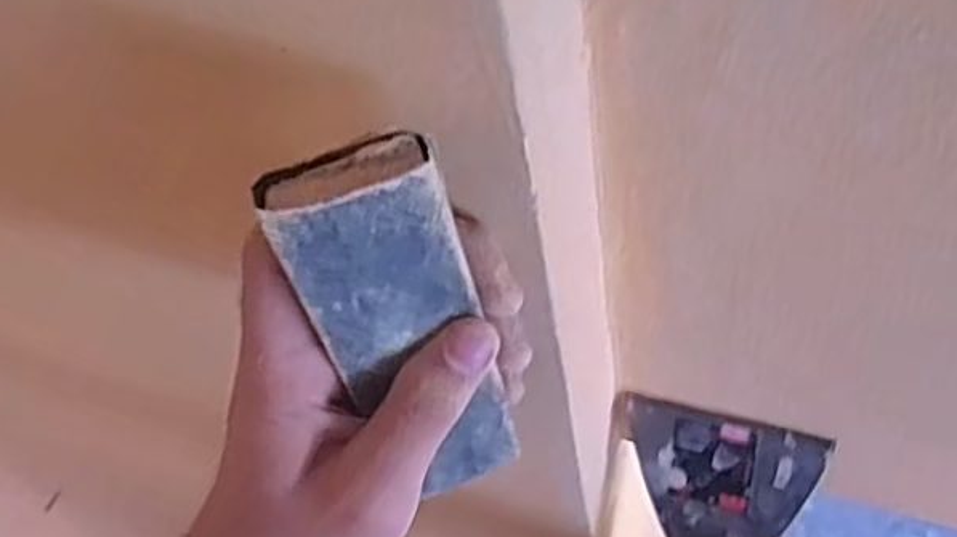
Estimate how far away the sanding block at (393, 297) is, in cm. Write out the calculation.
Endpoints: (333, 149), (451, 490)
Actual size ≈ 10.2 cm
Size in pixels = √((451 − 333)² + (490 − 149)²) = 361 px
Focal length ≈ 950 px
Depth = focal length × actual size / size in pixels = 950 × 10.2 / 361 = 26.8 cm
